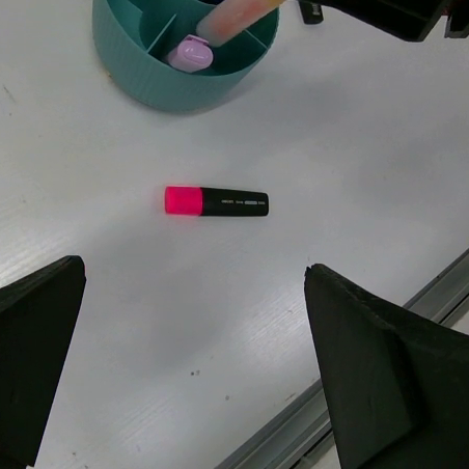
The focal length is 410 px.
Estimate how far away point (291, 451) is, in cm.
39.8
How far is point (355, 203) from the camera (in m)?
0.46
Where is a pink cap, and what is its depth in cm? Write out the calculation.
Position in the image: (182, 199)
Edge pixels: (165, 199), (202, 201)
Apparent size = √((202 − 165)² + (201 − 199)²) = 37 px
True size ≈ 3.4 cm
Distance = focal length × true size / apparent size = 410 × 3.4 / 37 = 37.7 cm
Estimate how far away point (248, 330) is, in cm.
39.6
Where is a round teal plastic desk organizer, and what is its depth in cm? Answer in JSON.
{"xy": [144, 12], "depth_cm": 34.7}
